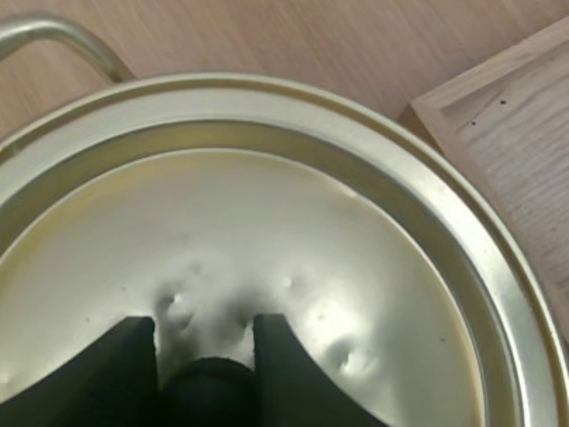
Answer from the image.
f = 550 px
Need depth of pixel <492, 276> from the camera. Roughly is fine.
14 cm.
What depth would a depth sensor at the camera report for the dented golden lid at <254, 231>? Roughly is fine.
14 cm.
Which object, pixel <209, 51> or pixel <433, 319>, has more distance to the camera?
Pixel <209, 51>.
Not the pixel distance, the real one: how far is the dented golden lid at <254, 231> from pixel <433, 319>? Roughly is fine.
5 cm.
